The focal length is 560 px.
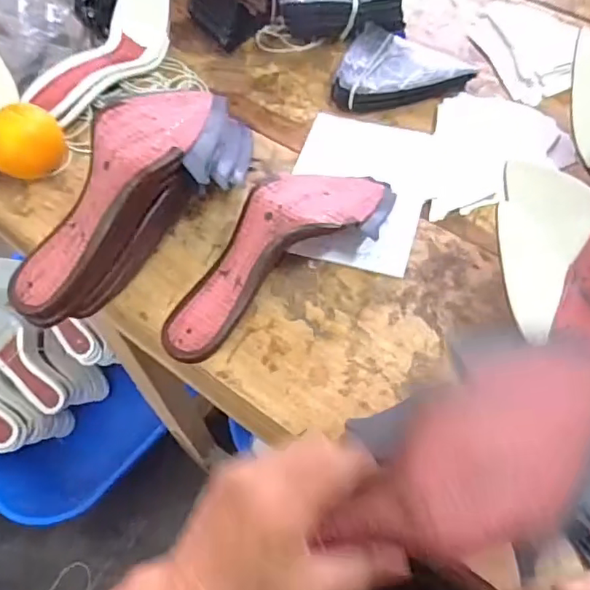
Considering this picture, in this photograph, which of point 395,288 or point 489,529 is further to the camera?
point 395,288

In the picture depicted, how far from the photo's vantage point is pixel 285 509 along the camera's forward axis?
0.964ft

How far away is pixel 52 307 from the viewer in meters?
0.44

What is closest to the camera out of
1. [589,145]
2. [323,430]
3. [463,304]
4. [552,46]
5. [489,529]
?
[489,529]

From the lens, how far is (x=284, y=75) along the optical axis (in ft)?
2.07

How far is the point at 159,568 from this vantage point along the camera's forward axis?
0.31m

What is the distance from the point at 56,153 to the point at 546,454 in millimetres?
510

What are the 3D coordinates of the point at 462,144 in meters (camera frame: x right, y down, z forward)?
(0.164, -0.148, 0.549)

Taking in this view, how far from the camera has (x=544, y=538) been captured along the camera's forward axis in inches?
10.37

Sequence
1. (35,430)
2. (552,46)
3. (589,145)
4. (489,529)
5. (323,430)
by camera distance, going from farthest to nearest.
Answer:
(35,430) → (552,46) → (589,145) → (323,430) → (489,529)

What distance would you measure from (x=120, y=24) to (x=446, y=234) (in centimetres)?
44.6

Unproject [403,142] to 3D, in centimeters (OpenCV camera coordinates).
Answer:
(10.8, -15.2, 55.6)

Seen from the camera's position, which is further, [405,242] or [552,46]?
[552,46]

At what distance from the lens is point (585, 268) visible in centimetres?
45.8

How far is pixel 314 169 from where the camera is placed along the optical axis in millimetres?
538

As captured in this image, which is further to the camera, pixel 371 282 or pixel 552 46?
pixel 552 46

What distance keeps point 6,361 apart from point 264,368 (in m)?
0.80

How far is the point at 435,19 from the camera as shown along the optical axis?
0.67m

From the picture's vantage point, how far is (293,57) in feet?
2.14

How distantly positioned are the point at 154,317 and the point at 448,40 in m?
0.47

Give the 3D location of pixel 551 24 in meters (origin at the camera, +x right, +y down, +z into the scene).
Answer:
(0.293, -0.308, 0.636)

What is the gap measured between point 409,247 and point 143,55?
0.37 metres

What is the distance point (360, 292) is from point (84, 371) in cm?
84.2
